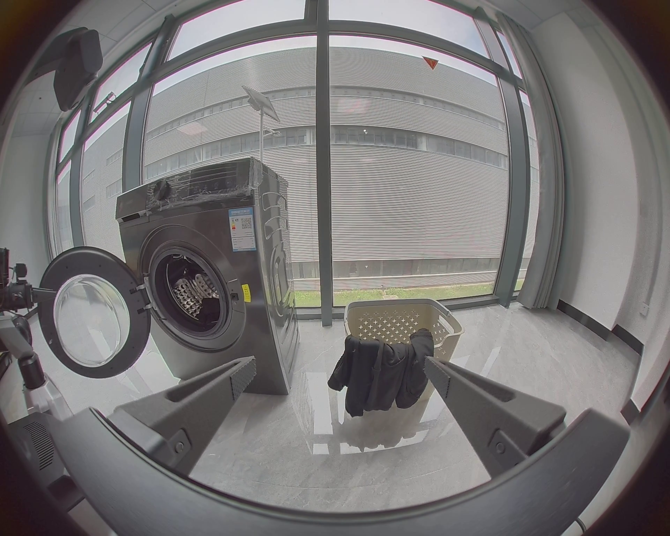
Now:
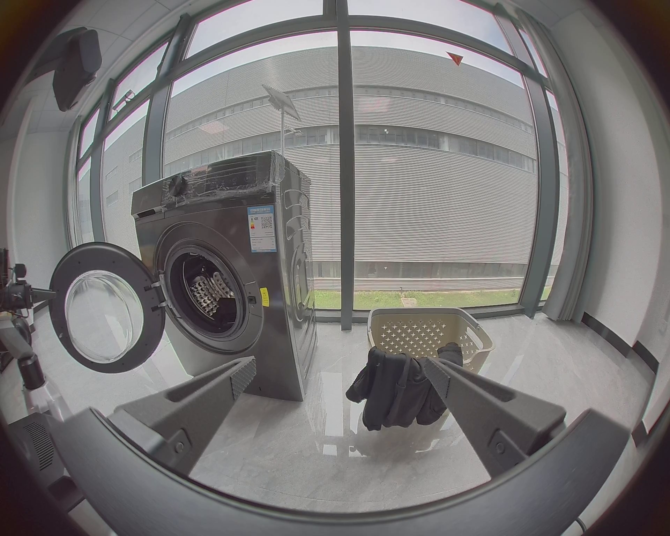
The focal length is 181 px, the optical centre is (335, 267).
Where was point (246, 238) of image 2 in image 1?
[227, 238]
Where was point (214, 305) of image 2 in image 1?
[197, 306]
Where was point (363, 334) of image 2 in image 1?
[342, 327]
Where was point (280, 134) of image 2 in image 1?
[259, 135]
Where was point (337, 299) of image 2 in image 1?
[318, 298]
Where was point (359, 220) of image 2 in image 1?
[338, 220]
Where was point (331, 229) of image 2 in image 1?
[310, 229]
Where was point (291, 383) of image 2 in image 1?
[276, 378]
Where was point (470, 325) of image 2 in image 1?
[442, 313]
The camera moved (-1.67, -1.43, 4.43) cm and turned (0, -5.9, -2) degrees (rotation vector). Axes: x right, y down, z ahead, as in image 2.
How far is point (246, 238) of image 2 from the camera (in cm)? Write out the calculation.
In image 1: (227, 238)
Lens distortion: too large to triangulate
Estimated depth ~ 41.8 cm
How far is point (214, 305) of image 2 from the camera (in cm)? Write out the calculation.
In image 1: (197, 306)
Lens distortion: too large to triangulate
Estimated depth ~ 63.7 cm
